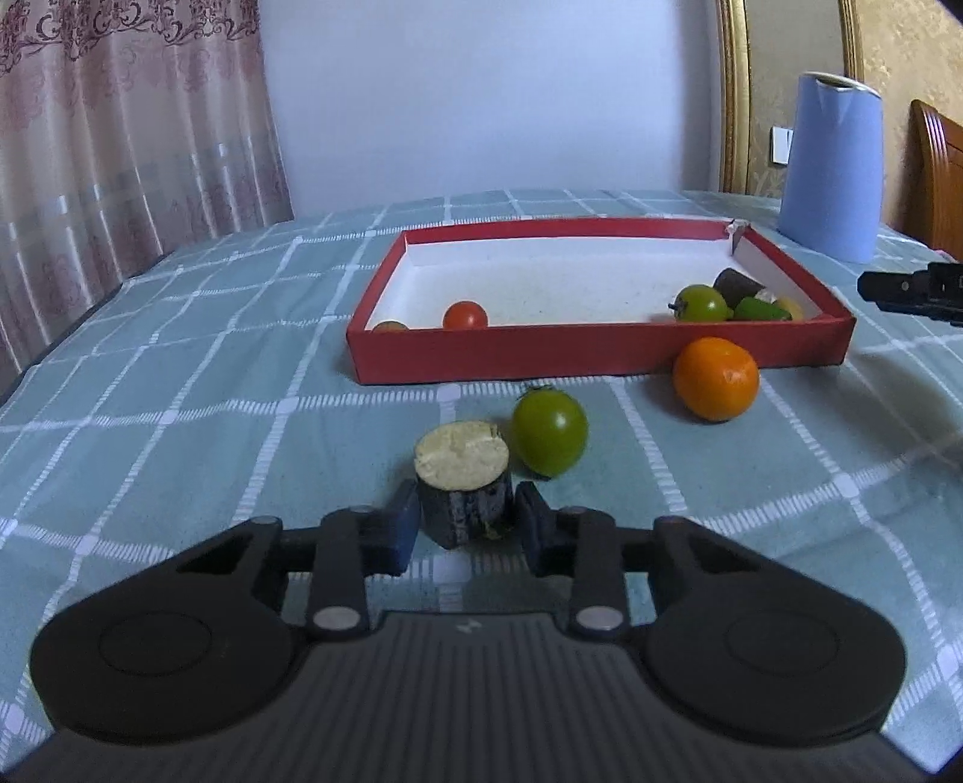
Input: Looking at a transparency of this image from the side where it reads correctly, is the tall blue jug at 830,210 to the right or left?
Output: right
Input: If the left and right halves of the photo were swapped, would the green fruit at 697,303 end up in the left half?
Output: yes
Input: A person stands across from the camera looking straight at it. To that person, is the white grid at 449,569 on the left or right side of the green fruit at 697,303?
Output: right
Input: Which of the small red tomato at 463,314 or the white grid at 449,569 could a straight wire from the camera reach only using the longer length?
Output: the small red tomato
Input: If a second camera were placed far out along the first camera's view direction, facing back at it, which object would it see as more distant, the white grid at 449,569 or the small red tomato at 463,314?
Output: the white grid
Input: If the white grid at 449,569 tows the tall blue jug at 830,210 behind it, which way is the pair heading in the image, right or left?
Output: left
